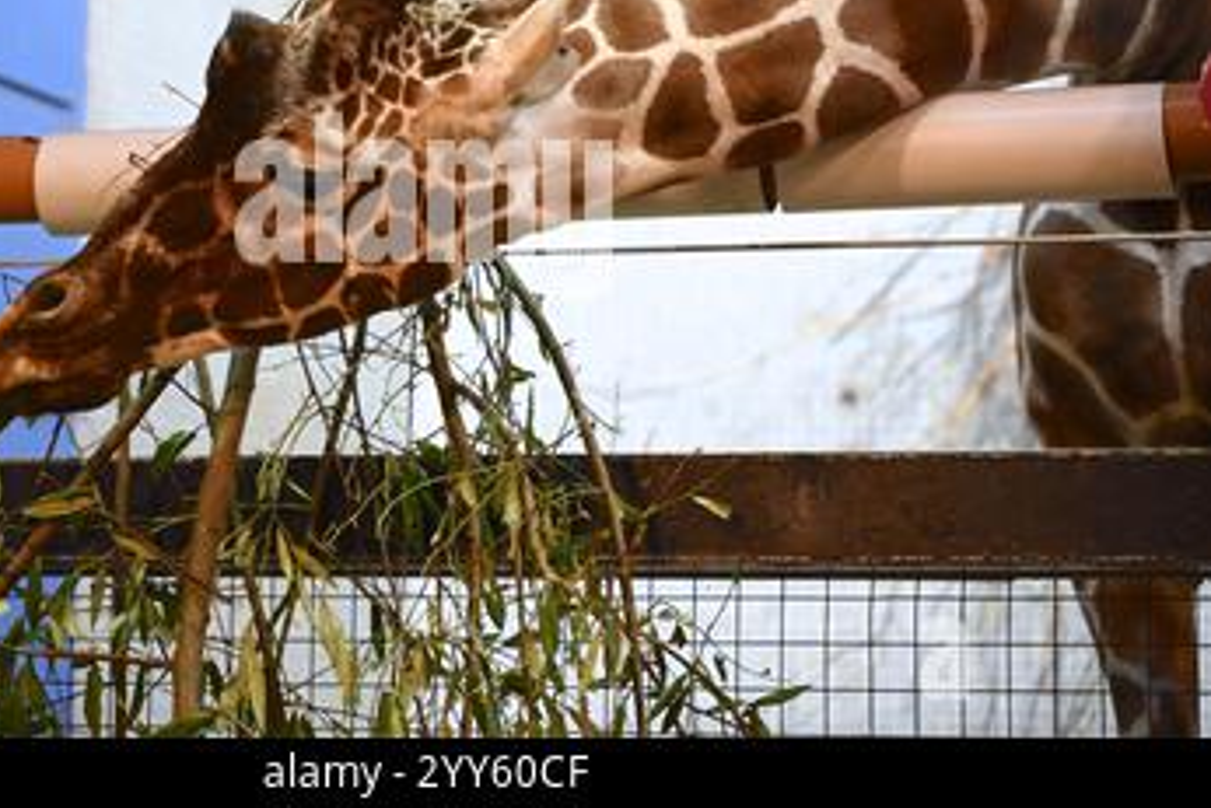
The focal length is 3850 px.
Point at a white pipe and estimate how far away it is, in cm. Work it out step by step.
Pixel: (813, 180)
Opposite edges: (36, 190), (1160, 148)
Span in the image = √((1160 − 36)² + (190 − 148)²) = 1125 px
Actual span ≈ 124.0 cm
Distance from the camera = focal length × actual span ÷ span in the image = 3850 × 124.0 ÷ 1125 = 424.4 cm
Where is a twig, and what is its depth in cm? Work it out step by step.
Pixel: (596, 466)
Opposite edges: (505, 260), (645, 736)
Span in the image = √((645 − 505)² + (736 − 260)²) = 496 px
Actual span ≈ 52.2 cm
Distance from the camera = focal length × actual span ÷ span in the image = 3850 × 52.2 ÷ 496 = 405.2 cm
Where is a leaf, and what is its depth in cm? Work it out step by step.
Pixel: (337, 648)
Opposite edges: (316, 599), (351, 704)
Span in the image = √((351 − 316)² + (704 − 599)²) = 111 px
Actual span ≈ 11.3 cm
Distance from the camera = focal length × actual span ÷ span in the image = 3850 × 11.3 ÷ 111 = 391.9 cm
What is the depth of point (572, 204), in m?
4.209
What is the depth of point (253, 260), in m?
4.092
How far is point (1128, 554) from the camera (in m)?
4.042
